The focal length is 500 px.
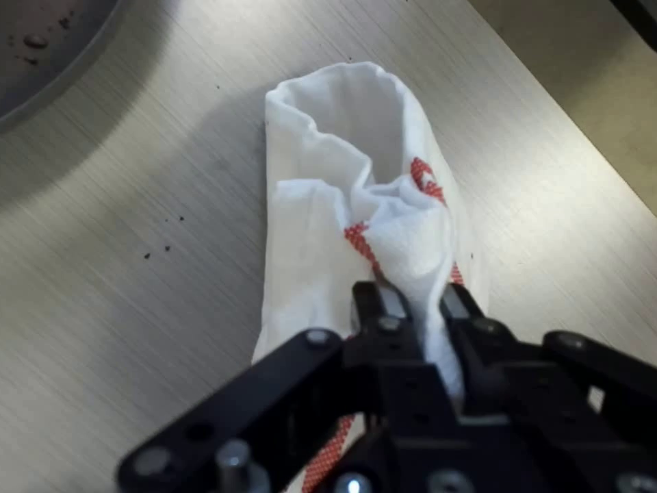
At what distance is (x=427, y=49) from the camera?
1.016 ft

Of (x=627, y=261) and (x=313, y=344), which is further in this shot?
(x=627, y=261)

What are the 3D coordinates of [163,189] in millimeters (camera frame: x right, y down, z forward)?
(-97, -33, 291)

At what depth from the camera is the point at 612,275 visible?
0.344m

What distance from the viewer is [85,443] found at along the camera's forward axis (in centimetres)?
29.7

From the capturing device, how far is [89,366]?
0.294m

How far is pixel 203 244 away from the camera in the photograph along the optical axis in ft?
0.977

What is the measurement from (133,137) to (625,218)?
319mm

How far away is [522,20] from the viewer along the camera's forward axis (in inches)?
51.98

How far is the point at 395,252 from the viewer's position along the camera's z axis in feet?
0.499

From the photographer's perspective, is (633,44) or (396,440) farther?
(633,44)

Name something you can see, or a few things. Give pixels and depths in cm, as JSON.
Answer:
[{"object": "table", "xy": [74, 287], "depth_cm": 28.8}]

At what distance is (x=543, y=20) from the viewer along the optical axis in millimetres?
1328

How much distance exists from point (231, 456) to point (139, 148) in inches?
9.43

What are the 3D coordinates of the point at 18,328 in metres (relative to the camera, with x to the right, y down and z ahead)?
(-0.180, 0.047, 0.286)

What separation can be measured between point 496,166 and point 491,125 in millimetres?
26

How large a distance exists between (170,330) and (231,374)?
0.153 feet
